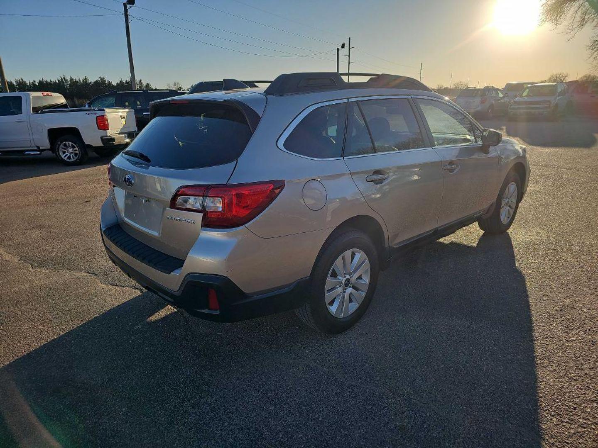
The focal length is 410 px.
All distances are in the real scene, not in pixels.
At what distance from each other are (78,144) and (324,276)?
10.4m

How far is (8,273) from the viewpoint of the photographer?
4.25 metres

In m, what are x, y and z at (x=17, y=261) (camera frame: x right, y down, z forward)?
(-3.11, 0.41, 4.56)

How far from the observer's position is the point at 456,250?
4652 millimetres

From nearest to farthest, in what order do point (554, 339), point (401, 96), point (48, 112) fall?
point (554, 339)
point (401, 96)
point (48, 112)

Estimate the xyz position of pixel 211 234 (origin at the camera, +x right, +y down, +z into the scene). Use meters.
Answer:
(-0.49, 0.06, 2.31)

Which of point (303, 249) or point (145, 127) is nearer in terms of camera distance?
point (303, 249)

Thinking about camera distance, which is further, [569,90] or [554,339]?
[569,90]

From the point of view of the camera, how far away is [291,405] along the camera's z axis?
2.38m

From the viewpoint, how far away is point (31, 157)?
13195 mm

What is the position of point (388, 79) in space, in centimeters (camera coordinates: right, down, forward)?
(78, -125, 357)

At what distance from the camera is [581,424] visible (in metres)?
2.19

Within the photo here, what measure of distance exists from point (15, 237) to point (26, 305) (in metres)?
2.29

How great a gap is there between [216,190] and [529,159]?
10.2 m

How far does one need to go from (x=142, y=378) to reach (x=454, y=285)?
273cm

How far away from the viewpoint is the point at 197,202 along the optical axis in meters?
2.34

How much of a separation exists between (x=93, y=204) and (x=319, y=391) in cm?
581

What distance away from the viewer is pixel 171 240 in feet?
8.32

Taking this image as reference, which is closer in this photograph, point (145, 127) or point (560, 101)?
point (145, 127)

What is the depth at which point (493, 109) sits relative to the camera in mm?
22141

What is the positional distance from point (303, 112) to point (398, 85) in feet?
4.23

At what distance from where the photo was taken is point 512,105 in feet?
65.9

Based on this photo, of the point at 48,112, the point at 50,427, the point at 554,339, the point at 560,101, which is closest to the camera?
the point at 50,427
